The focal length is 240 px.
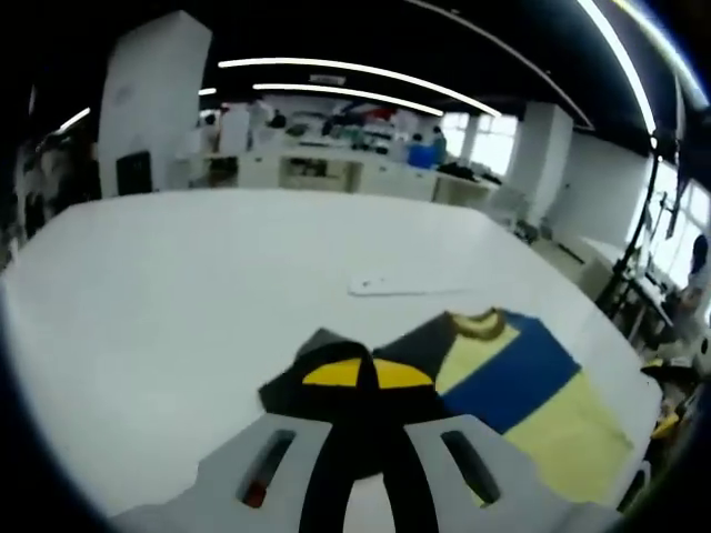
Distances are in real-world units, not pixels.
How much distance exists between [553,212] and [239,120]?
483.9cm

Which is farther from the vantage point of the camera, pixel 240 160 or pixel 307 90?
pixel 307 90

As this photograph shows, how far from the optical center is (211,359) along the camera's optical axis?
0.22 m

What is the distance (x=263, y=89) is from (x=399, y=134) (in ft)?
12.43

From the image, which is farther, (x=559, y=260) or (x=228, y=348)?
(x=559, y=260)

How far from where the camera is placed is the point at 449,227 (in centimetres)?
75.8

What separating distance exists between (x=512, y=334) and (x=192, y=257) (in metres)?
0.62

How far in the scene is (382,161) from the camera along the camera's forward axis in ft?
7.32

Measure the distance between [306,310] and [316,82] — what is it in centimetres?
644.7

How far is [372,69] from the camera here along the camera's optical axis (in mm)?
3506

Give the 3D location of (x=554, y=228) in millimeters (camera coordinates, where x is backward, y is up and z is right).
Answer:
(-3276, 609, 3508)

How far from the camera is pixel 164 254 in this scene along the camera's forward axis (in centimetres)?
37.1

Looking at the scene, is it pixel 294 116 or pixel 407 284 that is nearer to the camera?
pixel 407 284

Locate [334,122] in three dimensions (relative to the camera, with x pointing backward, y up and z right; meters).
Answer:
(-5.298, 3.558, -0.756)

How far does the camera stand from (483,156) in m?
4.64

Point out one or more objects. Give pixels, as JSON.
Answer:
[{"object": "dark cuff", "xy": [281, 395]}, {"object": "garment", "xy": [556, 416]}]

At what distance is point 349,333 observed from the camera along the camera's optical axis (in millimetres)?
307

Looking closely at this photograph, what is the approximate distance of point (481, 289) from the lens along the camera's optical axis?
454mm
